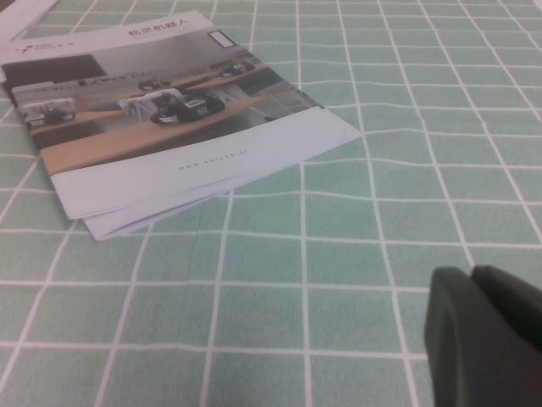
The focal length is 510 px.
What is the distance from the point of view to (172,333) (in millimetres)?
252

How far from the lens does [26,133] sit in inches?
15.52

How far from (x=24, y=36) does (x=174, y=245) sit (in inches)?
14.45

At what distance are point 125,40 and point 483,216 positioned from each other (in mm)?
373

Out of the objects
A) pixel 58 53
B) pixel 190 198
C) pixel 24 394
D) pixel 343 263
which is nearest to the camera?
pixel 24 394

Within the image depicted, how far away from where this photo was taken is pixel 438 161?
0.363m

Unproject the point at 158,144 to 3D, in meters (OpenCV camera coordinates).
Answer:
(-0.076, -0.047, 0.369)

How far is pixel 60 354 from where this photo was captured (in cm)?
24.4

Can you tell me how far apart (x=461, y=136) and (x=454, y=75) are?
0.330 feet

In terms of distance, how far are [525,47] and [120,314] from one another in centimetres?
46.2

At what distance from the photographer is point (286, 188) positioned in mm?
341

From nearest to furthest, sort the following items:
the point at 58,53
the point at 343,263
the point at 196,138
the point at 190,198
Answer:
the point at 343,263 < the point at 190,198 < the point at 196,138 < the point at 58,53

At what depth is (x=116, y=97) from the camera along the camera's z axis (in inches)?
16.73

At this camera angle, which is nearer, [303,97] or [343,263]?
[343,263]

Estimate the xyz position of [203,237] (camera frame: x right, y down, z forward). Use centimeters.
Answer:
(-3.6, 1.7, 30.5)

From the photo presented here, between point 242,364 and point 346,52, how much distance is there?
1.152ft

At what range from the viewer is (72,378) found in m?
0.233

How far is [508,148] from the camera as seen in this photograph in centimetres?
37.6

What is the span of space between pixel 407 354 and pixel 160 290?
0.424 feet

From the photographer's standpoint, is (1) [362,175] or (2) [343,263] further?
(1) [362,175]

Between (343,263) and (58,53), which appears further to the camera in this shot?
(58,53)

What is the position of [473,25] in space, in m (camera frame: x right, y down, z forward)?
(0.221, -0.194, 0.544)

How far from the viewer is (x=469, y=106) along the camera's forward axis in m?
0.421
